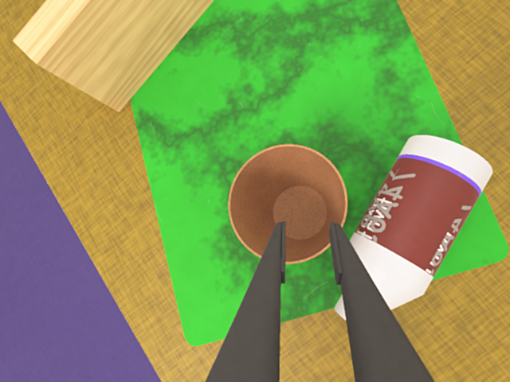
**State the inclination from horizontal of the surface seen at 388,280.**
31°

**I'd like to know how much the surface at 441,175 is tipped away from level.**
4°

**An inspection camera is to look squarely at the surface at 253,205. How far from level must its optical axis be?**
13°

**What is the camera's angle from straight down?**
17°

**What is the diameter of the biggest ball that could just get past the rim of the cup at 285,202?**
0.072 metres

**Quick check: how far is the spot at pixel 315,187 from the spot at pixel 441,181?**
0.096 metres

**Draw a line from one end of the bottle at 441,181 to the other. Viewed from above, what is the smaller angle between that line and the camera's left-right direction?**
58°

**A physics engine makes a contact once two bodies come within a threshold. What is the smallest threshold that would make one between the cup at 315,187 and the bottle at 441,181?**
0.012 metres

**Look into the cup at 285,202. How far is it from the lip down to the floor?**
0.071 metres

